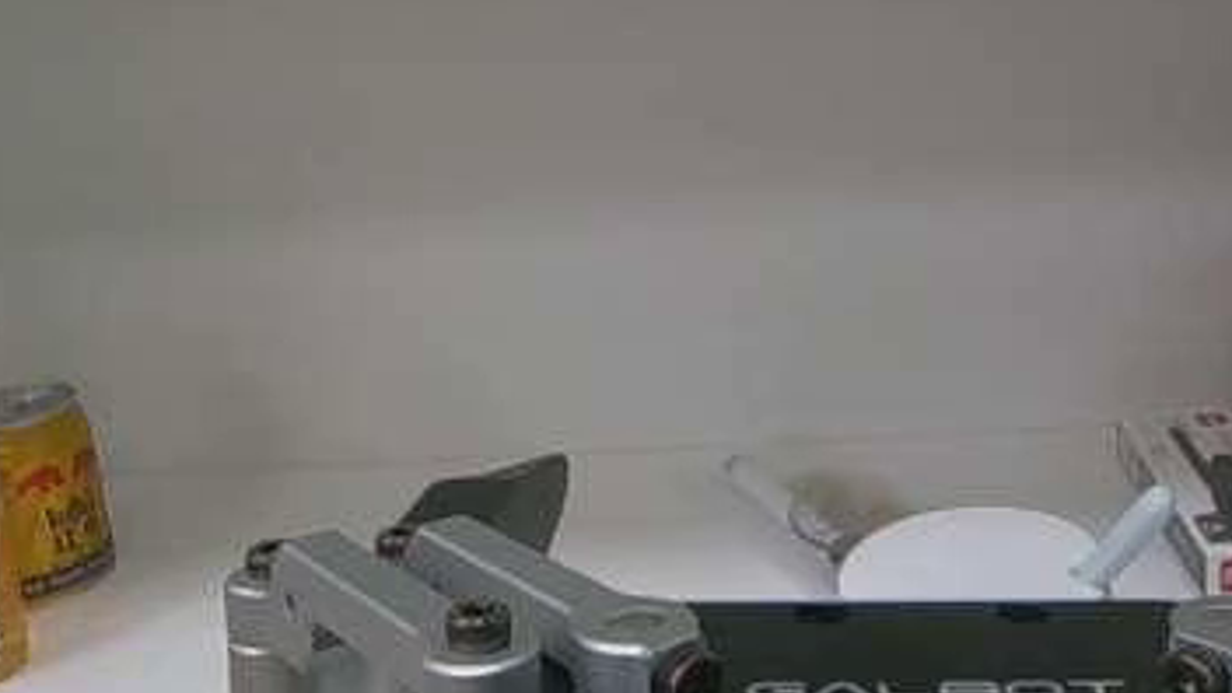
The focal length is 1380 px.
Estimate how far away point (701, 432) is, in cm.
76.1
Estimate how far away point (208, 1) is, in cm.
72.0
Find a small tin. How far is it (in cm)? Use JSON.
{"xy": [40, 428], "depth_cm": 63.3}
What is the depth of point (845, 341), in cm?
74.6
